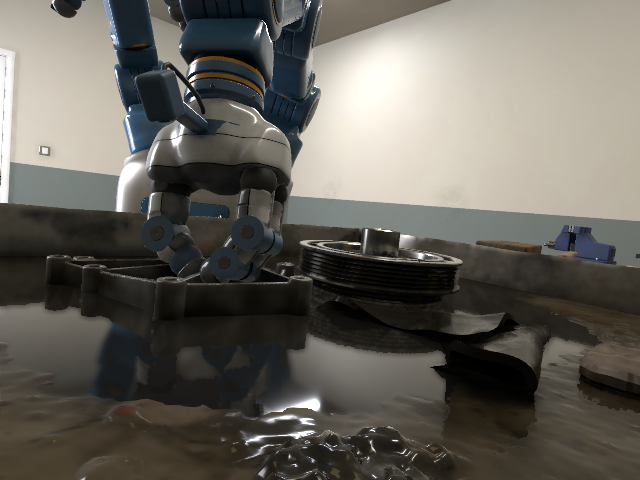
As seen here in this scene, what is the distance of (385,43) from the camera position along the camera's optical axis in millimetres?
3764

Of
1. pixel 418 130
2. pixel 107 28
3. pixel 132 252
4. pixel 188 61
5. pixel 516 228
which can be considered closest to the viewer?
pixel 188 61

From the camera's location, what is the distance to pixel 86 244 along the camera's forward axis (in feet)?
1.324

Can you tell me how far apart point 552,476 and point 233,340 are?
146 millimetres

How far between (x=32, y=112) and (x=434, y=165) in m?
3.616

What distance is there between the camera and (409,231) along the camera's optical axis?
351.2cm

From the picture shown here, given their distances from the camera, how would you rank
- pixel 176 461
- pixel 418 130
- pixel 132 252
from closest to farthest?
pixel 176 461, pixel 132 252, pixel 418 130

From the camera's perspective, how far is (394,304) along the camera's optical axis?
1.095ft

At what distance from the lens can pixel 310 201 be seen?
4.489m

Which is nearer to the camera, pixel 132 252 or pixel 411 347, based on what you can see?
pixel 411 347

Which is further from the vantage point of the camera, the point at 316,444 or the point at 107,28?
the point at 107,28

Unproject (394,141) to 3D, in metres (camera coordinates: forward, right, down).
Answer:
(3.657, 0.688, -0.909)

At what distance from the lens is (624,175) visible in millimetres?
2401

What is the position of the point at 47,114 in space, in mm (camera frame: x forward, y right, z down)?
(3663, -2519, -1160)

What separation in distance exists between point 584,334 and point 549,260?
0.628 feet

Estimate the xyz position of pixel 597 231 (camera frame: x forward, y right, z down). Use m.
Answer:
(2.493, 1.746, -0.053)

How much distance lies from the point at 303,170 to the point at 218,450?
456.5cm

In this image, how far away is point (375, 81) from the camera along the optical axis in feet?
12.603

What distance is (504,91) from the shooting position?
2938 mm

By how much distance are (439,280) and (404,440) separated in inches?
9.16

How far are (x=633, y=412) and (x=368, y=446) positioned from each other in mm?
134

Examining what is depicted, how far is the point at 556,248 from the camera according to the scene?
1.481 meters
